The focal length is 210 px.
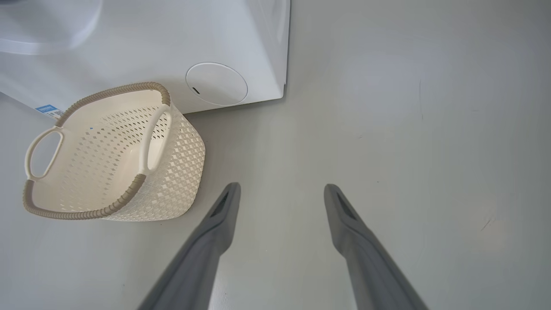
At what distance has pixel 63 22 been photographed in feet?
0.903

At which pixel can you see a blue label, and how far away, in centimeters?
(48, 109), 44.5 centimeters

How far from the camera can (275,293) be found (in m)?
0.267

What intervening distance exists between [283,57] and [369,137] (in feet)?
0.686

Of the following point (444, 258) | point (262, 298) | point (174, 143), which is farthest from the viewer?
point (174, 143)

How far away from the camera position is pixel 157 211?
0.305 meters

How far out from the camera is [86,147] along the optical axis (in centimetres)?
41.4

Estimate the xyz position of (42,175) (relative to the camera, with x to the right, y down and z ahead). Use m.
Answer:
(-0.402, 0.037, 0.349)

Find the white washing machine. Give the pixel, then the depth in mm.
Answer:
(241, 39), 274 mm

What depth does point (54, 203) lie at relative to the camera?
1.132 feet

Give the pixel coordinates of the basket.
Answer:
(86,214)

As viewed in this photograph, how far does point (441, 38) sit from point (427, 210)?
0.986 ft

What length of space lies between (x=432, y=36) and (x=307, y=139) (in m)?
0.287

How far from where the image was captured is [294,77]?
1.372 ft

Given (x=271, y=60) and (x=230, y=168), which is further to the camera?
(x=230, y=168)

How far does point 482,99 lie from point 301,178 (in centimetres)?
28.0

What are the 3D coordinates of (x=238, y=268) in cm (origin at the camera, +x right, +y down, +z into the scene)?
(-5.0, 16.0, 29.5)

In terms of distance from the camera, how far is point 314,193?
30.8 centimetres

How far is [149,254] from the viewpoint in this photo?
0.352 metres

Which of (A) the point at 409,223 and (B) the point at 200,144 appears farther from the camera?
(B) the point at 200,144
